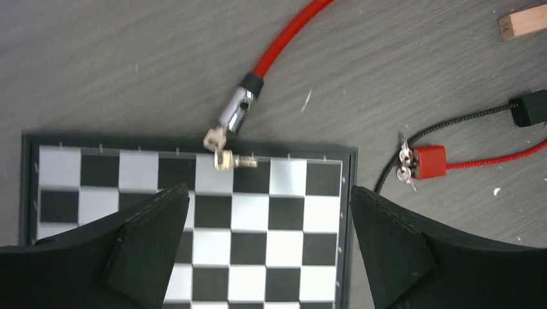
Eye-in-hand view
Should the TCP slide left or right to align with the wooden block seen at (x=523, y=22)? Right, that's it.
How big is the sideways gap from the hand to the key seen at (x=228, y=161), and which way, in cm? Maybe 3.9 centimetres to the left.
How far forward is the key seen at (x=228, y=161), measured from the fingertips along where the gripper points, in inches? Roughly 3.3 inches ahead of the tips.
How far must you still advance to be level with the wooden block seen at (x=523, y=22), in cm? 21.6 centimetres or so.
